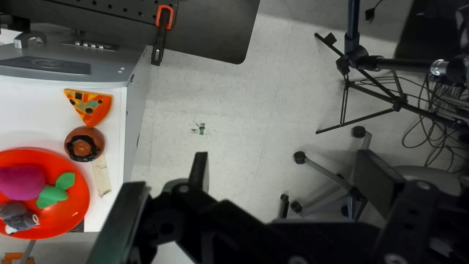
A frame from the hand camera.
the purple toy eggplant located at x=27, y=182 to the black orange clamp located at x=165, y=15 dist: 0.357 metres
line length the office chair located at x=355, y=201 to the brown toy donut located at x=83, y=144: 1.416 metres
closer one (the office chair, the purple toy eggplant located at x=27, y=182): The purple toy eggplant
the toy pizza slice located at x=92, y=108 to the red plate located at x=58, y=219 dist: 0.233 metres
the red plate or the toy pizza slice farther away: The red plate
